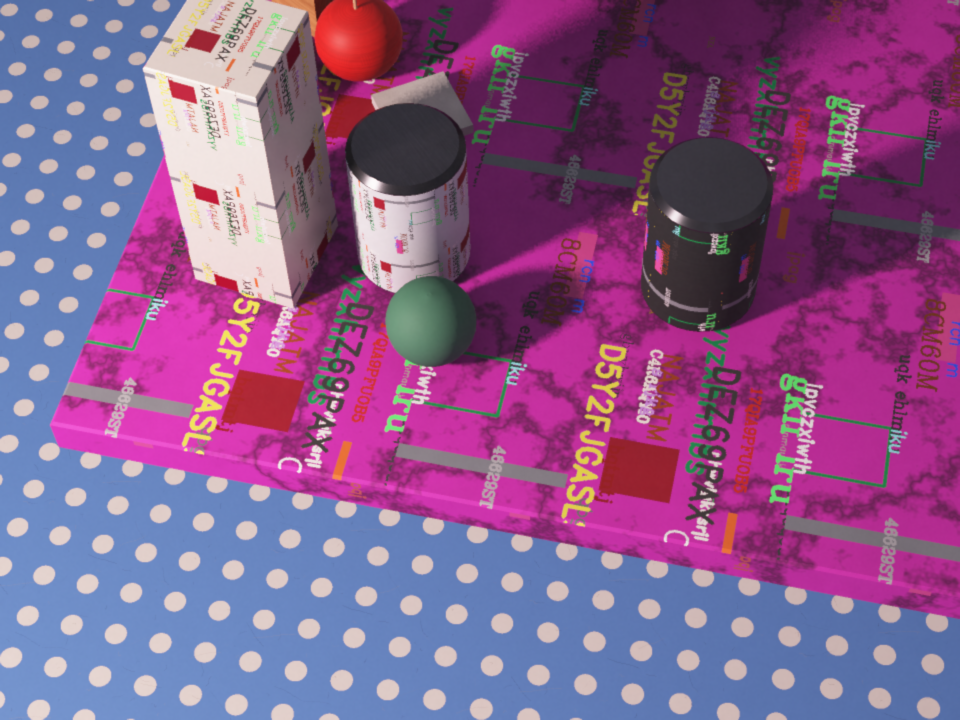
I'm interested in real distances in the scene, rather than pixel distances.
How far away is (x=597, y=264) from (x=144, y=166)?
1.296 meters

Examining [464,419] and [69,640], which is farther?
[69,640]

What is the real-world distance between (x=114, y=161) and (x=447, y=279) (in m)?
1.340

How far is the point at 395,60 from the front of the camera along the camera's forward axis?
4.187 ft

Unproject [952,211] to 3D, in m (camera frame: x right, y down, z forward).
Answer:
(0.314, -0.099, 1.216)

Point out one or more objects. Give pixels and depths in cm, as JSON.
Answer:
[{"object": "ball", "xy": [430, 321], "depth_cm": 111.2}]

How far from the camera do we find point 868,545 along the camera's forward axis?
107.7cm

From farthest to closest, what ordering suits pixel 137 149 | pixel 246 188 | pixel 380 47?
pixel 137 149 > pixel 380 47 > pixel 246 188

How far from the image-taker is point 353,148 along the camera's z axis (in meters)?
1.113

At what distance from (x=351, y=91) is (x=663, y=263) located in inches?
11.53

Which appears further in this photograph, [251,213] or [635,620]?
[635,620]

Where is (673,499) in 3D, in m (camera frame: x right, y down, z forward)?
(0.116, 0.084, 1.098)

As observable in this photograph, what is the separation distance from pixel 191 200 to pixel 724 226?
1.067 ft

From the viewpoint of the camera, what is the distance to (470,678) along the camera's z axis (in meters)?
1.961

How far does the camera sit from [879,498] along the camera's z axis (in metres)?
1.095

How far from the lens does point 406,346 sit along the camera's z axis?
1122mm

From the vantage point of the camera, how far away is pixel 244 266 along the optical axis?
45.76 inches

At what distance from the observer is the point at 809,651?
6.464 ft
